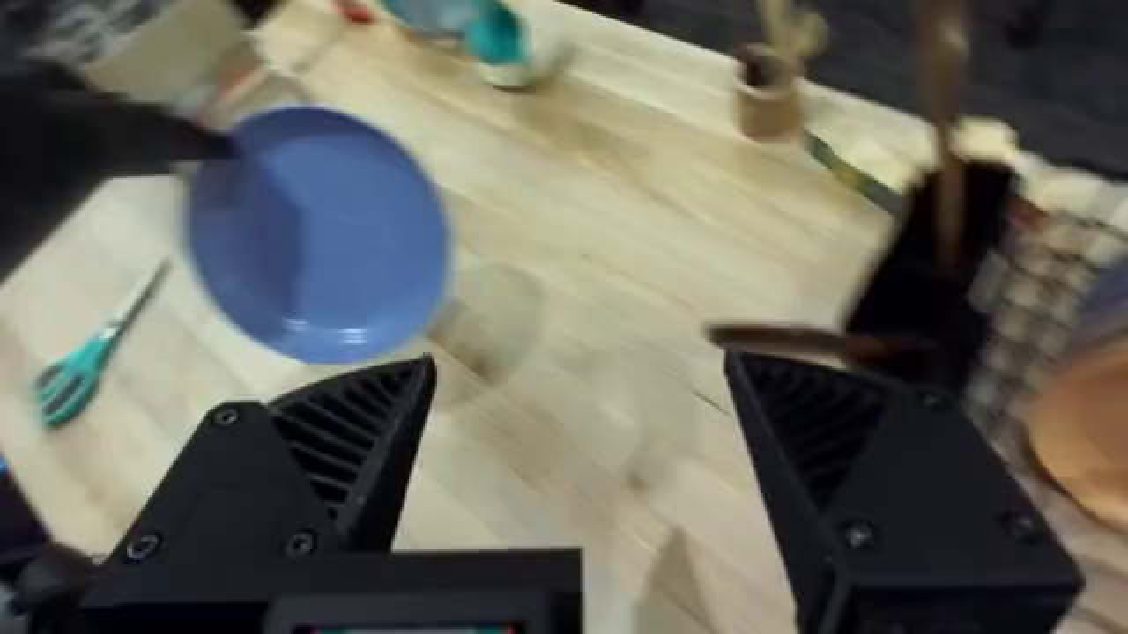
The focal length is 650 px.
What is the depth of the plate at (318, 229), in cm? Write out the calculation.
Actual size ≈ 16.8 cm
Edge pixels: (237, 327), (401, 147)
Apparent size = sqrt((401 - 237)^2 + (327 - 147)^2) = 244 px
Distance from the camera = focal length * actual size / apparent size = 650 * 16.8 / 244 = 44.8 cm
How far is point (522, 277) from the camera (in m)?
0.606
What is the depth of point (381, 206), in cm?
44.5
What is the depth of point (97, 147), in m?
0.312
